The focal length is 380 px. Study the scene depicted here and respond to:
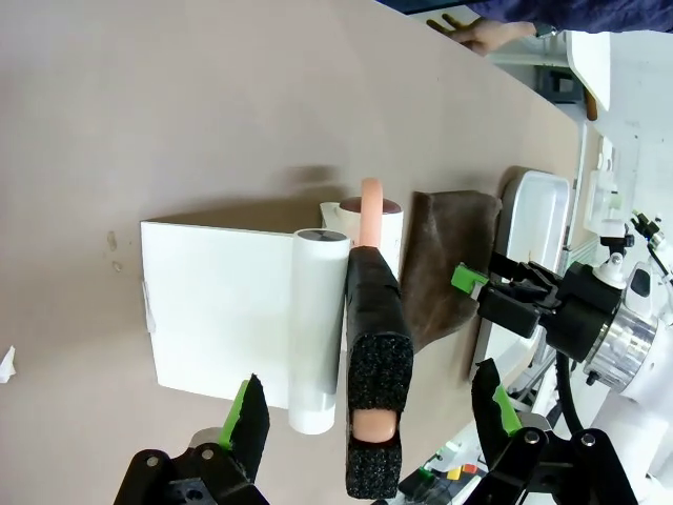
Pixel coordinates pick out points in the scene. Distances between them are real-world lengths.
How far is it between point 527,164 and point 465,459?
68.2 centimetres

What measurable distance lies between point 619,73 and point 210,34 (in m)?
3.50

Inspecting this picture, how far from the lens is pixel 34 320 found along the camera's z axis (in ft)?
0.51

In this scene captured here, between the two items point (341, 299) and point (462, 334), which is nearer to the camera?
point (341, 299)

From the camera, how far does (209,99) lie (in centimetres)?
19.2

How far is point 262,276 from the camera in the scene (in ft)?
0.60

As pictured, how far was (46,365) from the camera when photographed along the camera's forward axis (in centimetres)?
16.2

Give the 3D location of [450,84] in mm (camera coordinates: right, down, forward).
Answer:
(111, -169, 335)

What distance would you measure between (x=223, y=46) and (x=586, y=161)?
1795mm

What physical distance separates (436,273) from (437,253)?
0.075 feet

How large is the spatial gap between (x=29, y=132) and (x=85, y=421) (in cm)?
16.8

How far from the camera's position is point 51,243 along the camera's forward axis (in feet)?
0.50

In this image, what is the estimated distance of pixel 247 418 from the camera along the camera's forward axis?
0.364ft

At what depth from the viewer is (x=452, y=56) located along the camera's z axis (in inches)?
12.88

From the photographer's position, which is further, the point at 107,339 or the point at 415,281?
the point at 415,281

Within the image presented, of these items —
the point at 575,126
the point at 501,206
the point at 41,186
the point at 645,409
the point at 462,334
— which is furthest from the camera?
the point at 575,126

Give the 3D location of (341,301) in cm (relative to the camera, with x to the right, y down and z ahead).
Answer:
(0.2, 2.0, 17.4)

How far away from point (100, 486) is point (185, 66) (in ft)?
0.90

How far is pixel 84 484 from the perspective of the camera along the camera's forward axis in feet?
0.61

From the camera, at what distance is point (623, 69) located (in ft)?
7.34

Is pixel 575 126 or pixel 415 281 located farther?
pixel 575 126

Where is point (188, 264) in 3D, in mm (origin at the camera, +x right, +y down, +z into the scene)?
(-76, 3, 188)

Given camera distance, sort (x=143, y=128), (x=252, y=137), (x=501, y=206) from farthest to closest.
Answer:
(x=501, y=206) > (x=252, y=137) > (x=143, y=128)
